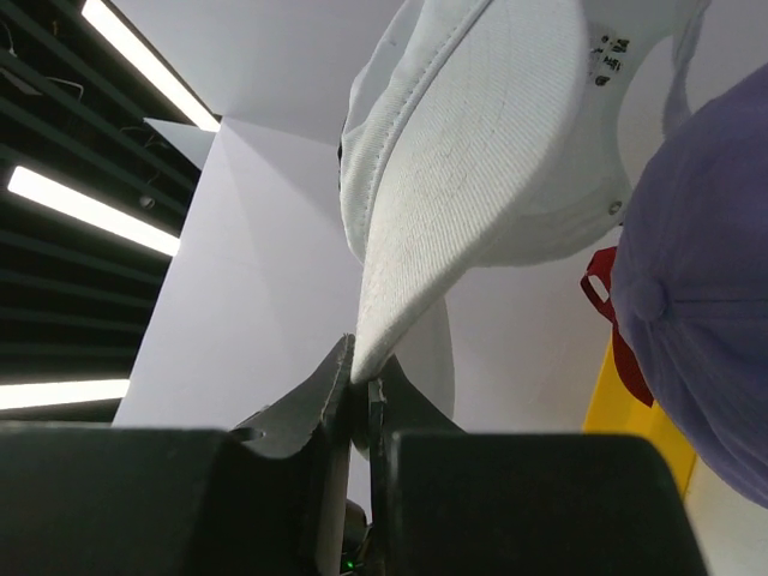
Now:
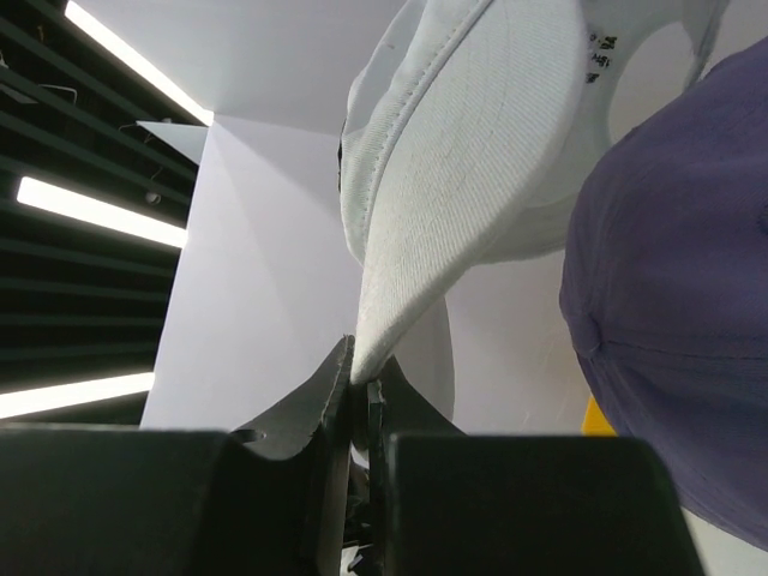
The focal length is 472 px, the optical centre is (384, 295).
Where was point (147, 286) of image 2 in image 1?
[131, 290]
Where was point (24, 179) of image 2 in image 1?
[18, 168]
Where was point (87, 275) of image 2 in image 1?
[70, 272]
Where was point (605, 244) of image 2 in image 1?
[677, 200]
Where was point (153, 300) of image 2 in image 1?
[136, 306]
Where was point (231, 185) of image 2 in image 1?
[233, 188]
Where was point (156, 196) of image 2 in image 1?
[150, 200]
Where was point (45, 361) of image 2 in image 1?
[15, 357]
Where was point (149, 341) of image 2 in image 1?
[127, 347]
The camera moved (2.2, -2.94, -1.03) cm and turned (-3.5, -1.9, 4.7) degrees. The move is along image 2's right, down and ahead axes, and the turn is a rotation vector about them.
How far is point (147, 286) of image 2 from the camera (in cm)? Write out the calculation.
Same point in image 1: (131, 290)
Lens distortion: small
Corrected for the turn = (131, 290) rotated by (3.5, 1.9, -4.7) degrees = (150, 281)
Disparity in y = 281 - 286 = -5 px, too small to triangulate
Depth by eye: about 290.7 cm
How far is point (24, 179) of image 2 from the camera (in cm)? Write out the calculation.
Same point in image 1: (18, 168)
Lens distortion: small
Corrected for the turn = (18, 168) rotated by (3.5, 1.9, -4.7) degrees = (27, 170)
Disparity in y = 170 - 179 = -9 px, too small to triangulate
Depth by eye: about 195.3 cm
